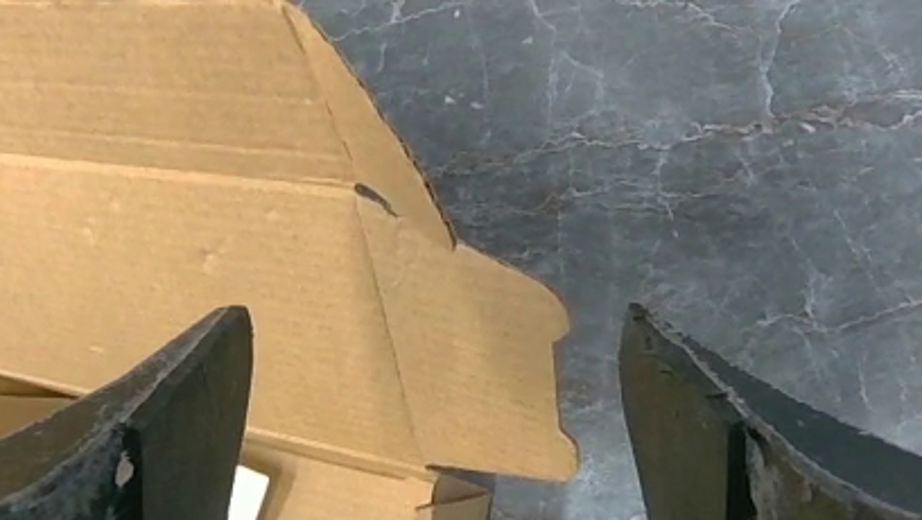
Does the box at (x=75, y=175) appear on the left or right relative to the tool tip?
Left

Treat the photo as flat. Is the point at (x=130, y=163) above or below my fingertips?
Above

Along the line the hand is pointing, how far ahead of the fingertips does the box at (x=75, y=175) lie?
Approx. 2.9in

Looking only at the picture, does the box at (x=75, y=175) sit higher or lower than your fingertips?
Higher

